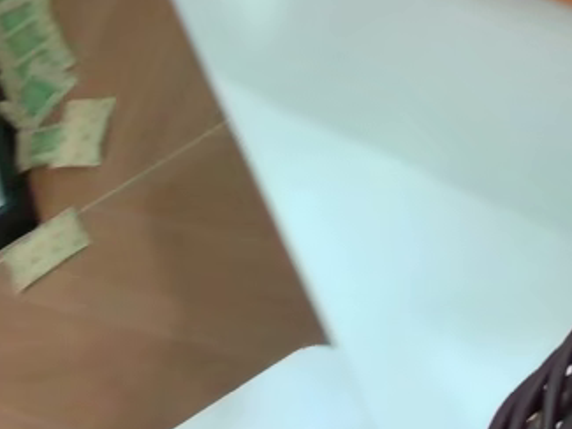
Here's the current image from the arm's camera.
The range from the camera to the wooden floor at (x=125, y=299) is 1.36 m.
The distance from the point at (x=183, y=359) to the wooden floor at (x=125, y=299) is 0.13 m.
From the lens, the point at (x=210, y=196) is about 1.37 m away.
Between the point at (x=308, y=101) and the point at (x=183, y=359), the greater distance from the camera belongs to the point at (x=183, y=359).
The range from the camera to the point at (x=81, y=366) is 1.34 m.
